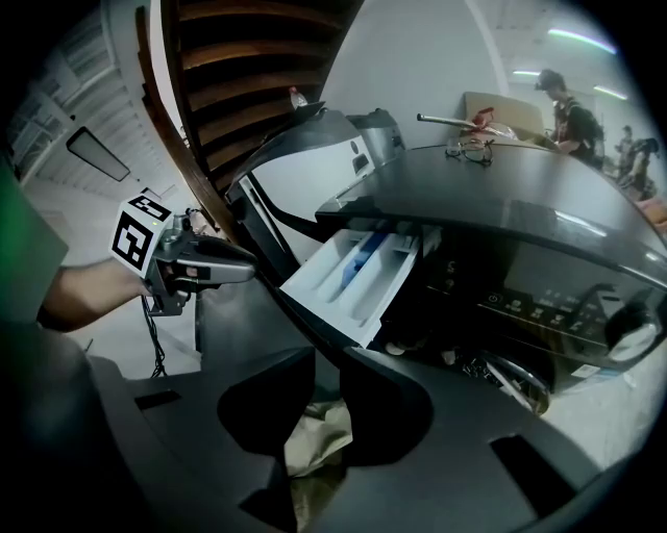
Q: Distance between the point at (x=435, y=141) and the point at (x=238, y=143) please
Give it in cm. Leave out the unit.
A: 172.7
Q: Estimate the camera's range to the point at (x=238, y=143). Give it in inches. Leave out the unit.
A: 41.8
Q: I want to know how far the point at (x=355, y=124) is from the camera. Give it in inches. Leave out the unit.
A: 30.6
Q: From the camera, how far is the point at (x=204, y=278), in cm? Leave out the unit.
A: 16.4
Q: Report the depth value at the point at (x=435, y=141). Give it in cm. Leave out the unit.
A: 97.4
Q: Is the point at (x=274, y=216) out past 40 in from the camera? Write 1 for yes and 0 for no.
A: 0
